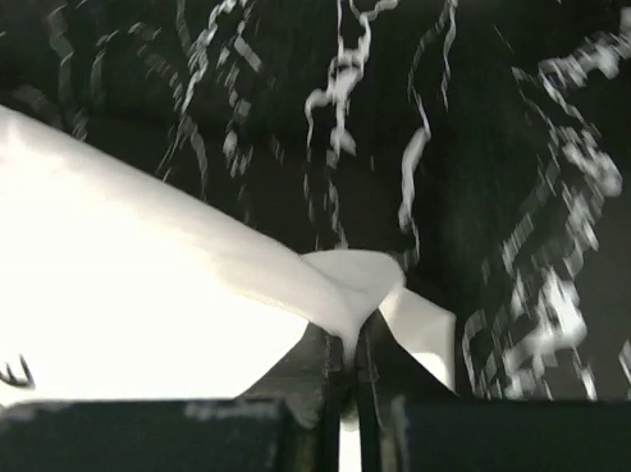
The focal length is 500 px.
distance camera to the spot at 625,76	230 mm
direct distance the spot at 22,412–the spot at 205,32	245 mm
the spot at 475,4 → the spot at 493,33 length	16 mm
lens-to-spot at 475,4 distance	233 mm
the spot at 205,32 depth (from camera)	252 mm
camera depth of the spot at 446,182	252 mm
